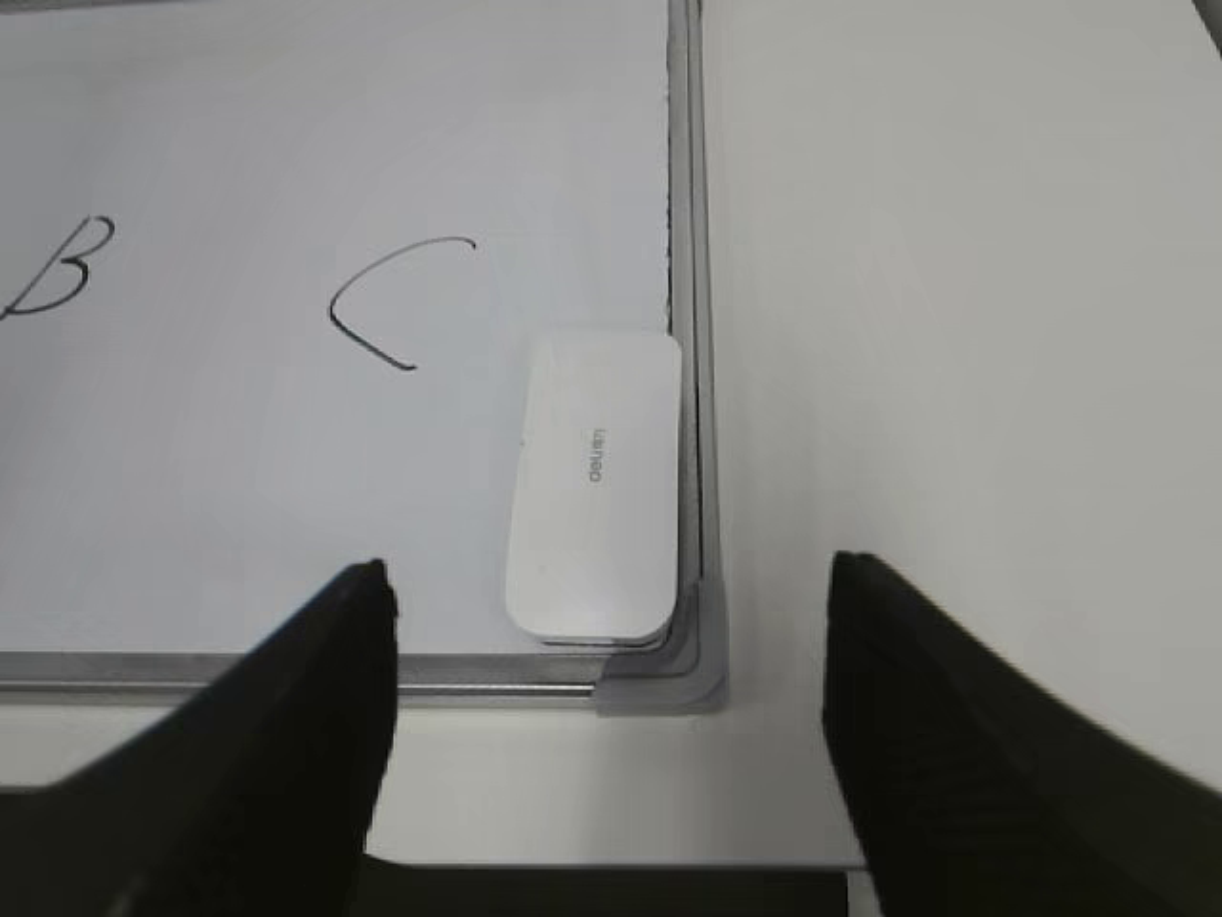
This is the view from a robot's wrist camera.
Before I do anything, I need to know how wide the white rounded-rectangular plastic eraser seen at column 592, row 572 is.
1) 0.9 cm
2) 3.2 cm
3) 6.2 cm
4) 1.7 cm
3) 6.2 cm
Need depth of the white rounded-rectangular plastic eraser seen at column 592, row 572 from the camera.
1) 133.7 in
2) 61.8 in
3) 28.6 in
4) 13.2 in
4) 13.2 in
